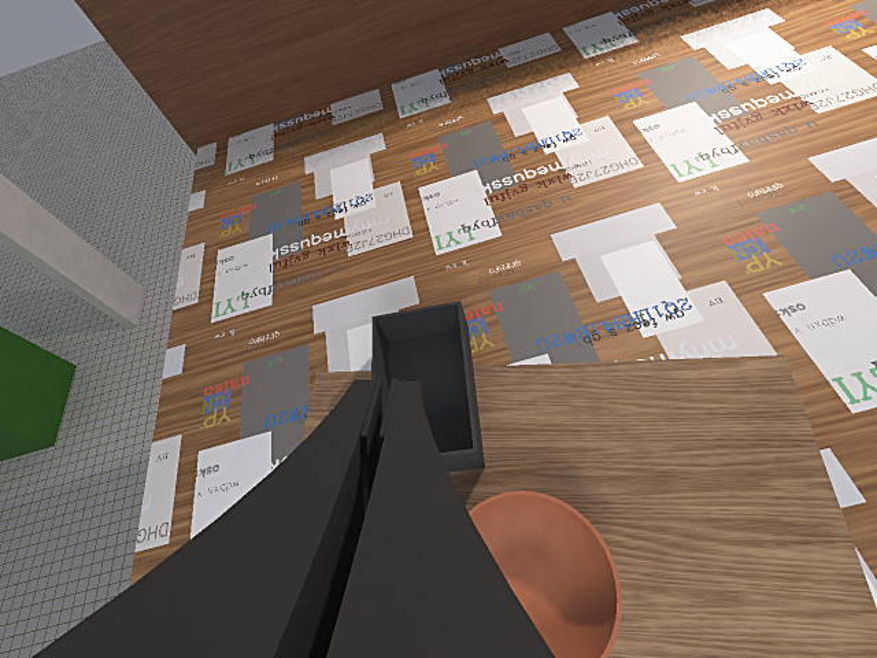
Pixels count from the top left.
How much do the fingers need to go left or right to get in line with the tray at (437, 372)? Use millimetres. 8 millimetres right
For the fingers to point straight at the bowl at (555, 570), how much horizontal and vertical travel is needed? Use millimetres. 98 millimetres right, 241 millimetres down
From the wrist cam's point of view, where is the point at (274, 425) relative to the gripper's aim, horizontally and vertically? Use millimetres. 158 millimetres left, 204 millimetres down
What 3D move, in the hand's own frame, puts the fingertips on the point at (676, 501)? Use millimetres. 194 millimetres right, 199 millimetres down, 207 millimetres forward
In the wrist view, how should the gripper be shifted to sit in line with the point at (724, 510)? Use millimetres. 225 millimetres right, 198 millimetres down
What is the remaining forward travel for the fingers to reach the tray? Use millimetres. 331 millimetres
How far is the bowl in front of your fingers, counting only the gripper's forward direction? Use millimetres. 180 millimetres
